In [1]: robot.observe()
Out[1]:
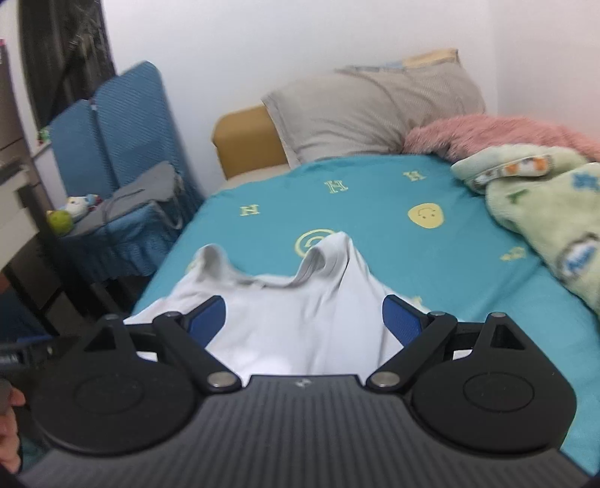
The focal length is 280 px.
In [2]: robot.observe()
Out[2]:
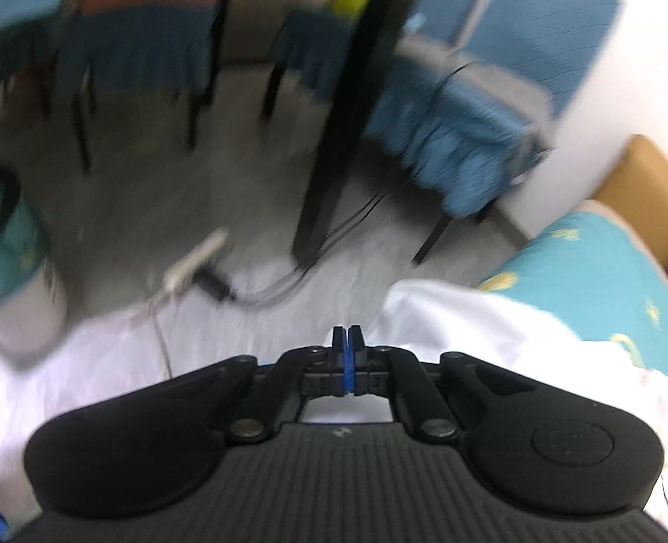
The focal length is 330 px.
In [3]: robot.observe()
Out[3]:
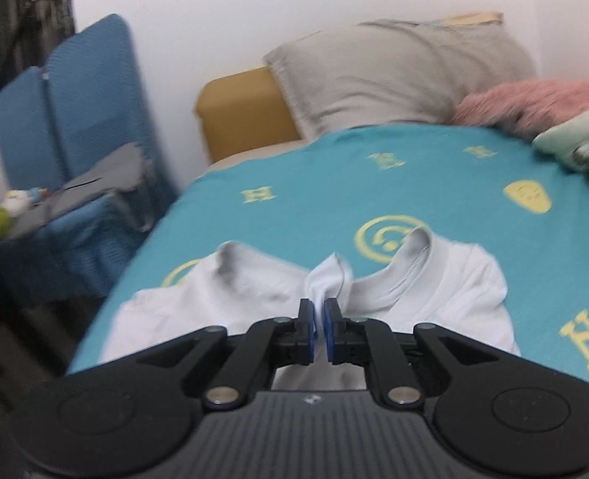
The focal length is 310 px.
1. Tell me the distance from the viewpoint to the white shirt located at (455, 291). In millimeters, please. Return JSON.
{"estimate_mm": 163}
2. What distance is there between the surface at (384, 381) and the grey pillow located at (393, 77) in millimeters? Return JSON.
{"estimate_mm": 648}
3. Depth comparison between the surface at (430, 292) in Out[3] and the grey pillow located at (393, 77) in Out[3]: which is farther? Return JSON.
{"estimate": "grey pillow located at (393, 77) in Out[3]"}
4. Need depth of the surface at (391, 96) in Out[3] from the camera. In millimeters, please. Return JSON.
{"estimate_mm": 562}
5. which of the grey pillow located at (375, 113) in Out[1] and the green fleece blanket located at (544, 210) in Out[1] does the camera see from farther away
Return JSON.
{"estimate": "grey pillow"}
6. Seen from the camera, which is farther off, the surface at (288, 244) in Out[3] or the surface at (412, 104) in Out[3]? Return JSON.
{"estimate": "surface at (412, 104) in Out[3]"}
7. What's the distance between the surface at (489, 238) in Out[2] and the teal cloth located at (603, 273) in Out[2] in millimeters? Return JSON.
{"estimate_mm": 645}
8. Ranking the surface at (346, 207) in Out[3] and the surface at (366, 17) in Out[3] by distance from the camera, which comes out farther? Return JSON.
{"estimate": "surface at (366, 17) in Out[3]"}
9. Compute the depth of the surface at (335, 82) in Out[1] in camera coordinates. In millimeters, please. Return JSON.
{"estimate_mm": 737}
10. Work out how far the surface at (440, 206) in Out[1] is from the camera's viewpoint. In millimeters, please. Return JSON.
{"estimate_mm": 481}
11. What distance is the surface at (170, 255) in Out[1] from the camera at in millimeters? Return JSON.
{"estimate_mm": 549}
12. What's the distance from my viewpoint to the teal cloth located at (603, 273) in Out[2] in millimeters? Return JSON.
{"estimate_mm": 309}
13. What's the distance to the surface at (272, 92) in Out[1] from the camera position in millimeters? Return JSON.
{"estimate_mm": 809}
